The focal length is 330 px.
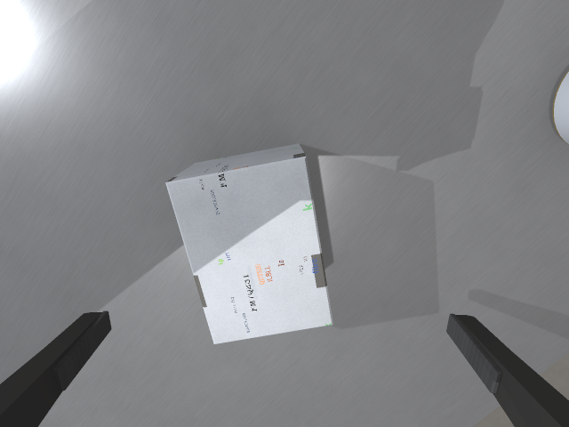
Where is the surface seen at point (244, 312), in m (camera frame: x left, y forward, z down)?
(0.019, 0.150, 0.045)

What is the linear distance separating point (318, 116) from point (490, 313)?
169 millimetres

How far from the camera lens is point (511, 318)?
21.5 cm

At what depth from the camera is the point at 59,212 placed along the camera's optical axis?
0.187 metres

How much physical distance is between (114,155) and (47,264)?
0.082 metres

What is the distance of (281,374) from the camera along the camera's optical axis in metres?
0.225

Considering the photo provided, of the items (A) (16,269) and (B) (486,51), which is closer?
(B) (486,51)

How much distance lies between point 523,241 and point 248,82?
7.31 inches

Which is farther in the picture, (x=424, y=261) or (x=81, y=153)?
(x=424, y=261)

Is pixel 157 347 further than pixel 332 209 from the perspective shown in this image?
Yes

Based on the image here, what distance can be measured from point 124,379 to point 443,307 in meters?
0.218

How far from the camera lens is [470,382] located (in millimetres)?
230

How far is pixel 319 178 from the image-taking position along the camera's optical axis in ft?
0.602

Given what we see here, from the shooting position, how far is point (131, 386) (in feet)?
0.740

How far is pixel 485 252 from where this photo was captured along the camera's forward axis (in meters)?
0.199

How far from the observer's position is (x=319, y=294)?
0.148 metres

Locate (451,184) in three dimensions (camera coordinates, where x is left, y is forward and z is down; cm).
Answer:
(-9.5, 18.6, -1.6)
